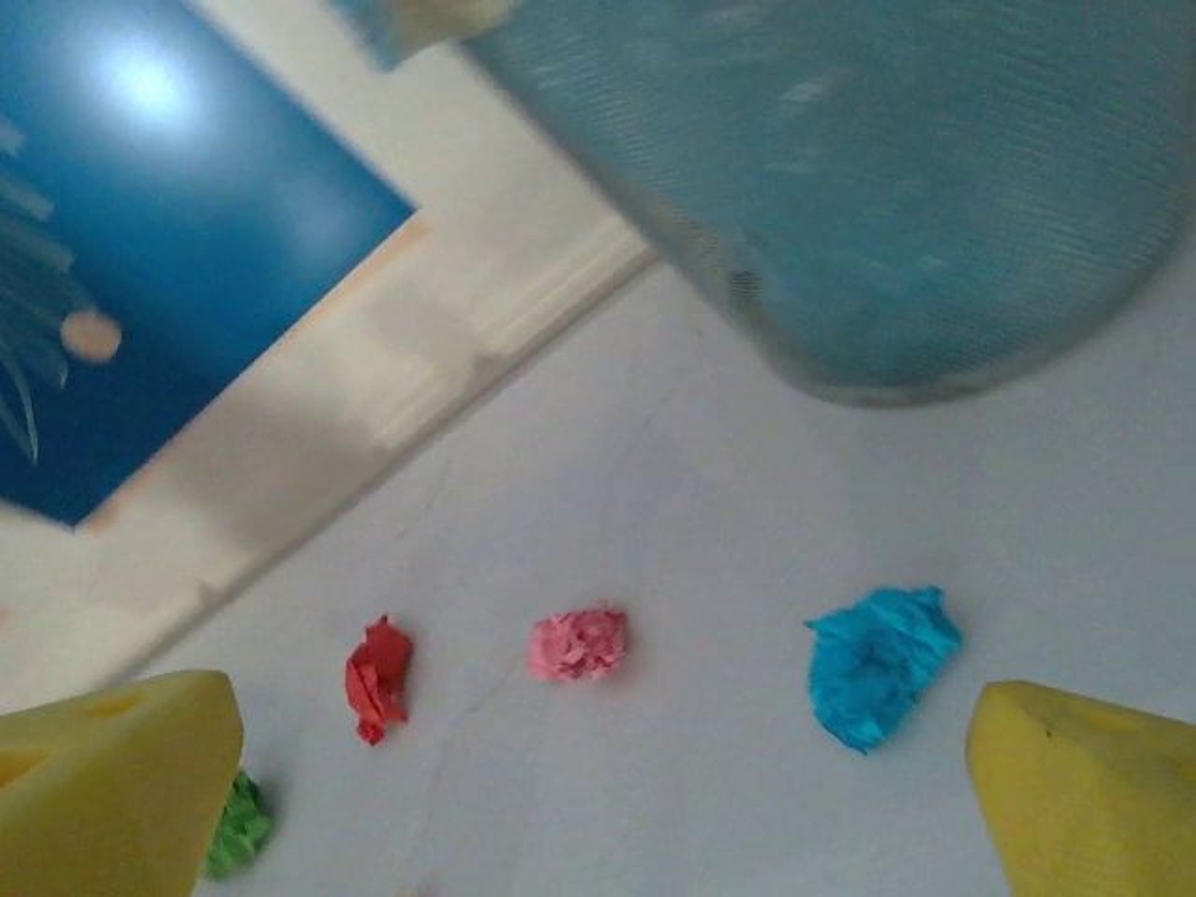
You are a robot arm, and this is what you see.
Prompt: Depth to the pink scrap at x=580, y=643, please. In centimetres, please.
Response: 35 centimetres.

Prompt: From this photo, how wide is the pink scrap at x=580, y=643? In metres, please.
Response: 0.03 metres.

